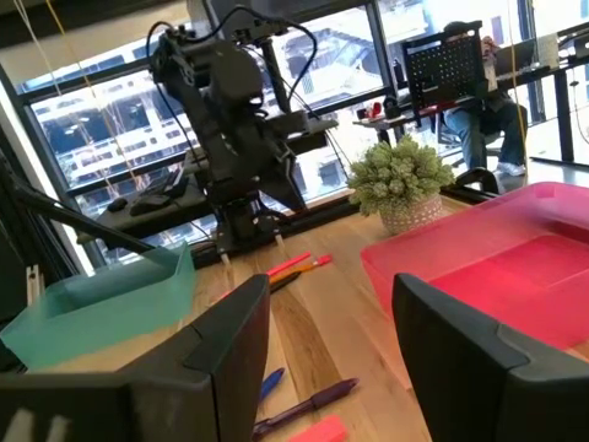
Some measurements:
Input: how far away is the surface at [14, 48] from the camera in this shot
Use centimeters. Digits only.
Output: 306.3
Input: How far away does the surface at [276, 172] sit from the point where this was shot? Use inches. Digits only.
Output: 21.1
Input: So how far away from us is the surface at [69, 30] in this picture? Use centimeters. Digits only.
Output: 313.0
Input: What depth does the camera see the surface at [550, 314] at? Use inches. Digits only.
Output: 11.9
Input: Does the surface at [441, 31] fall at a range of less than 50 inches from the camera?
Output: No
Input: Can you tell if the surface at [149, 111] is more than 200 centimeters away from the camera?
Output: Yes
